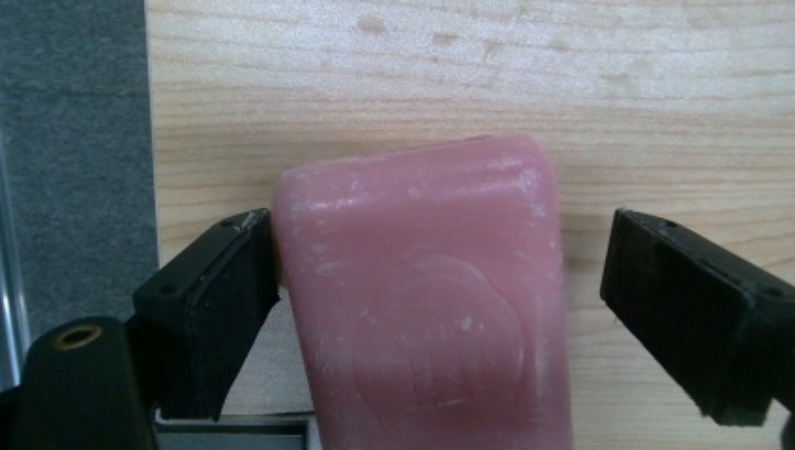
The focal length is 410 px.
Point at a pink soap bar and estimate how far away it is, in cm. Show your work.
Location: (419, 229)
Opposite edges: (294, 310), (561, 290)
Apparent size = √((561 − 294)² + (310 − 290)²) = 268 px
Actual size ≈ 4.9 cm
Distance = focal length × actual size ÷ apparent size = 410 × 4.9 ÷ 268 = 7.5 cm
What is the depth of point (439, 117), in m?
0.10
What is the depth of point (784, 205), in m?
0.10
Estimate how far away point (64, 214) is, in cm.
68.2
